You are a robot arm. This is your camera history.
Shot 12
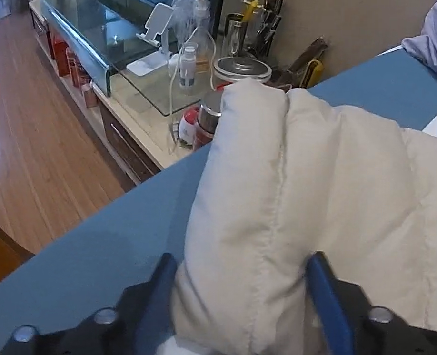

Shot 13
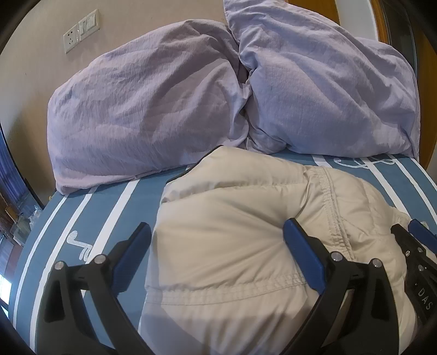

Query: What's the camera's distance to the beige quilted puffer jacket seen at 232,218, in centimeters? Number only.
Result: 10.5
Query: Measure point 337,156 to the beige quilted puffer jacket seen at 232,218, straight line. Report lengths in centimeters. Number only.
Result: 31.3
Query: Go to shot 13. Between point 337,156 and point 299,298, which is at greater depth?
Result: point 337,156
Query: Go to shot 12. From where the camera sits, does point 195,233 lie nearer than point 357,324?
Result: no
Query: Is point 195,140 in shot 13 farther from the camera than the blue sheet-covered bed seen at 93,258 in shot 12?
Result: yes
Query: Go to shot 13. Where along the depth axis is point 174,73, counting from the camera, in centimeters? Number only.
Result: 25.3
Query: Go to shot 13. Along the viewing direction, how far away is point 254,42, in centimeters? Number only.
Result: 23.7
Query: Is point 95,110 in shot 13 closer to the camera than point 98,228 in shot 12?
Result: no
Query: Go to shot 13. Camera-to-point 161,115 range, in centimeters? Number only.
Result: 27.9
